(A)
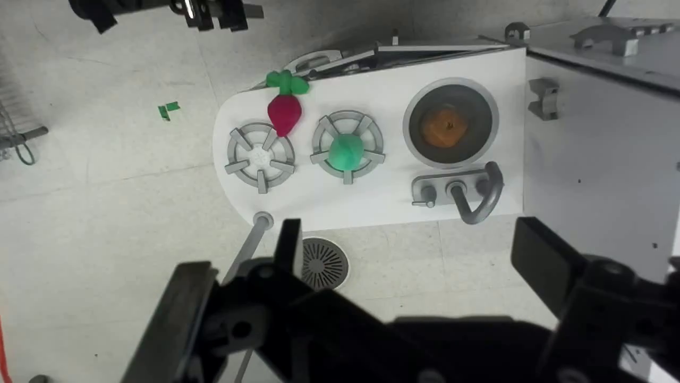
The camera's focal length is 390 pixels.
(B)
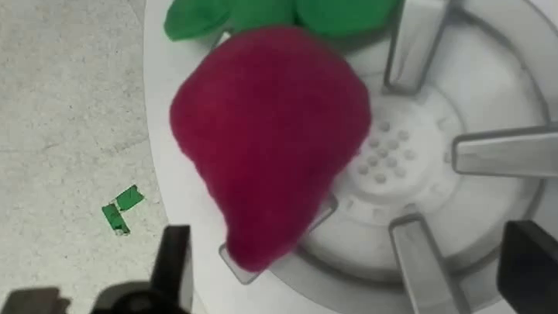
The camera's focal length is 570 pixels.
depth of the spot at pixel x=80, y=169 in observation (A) 133.4 cm
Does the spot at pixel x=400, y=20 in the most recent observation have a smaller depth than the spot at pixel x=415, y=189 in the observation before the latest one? yes
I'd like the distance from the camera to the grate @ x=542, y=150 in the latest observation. 18.0 cm
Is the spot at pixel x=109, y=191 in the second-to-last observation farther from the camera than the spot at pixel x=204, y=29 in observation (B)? yes
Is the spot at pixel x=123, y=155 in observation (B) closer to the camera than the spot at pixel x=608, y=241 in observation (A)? no
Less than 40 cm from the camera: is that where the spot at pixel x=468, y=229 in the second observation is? yes
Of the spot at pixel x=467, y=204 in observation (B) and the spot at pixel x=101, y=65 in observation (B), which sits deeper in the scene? the spot at pixel x=101, y=65 in observation (B)
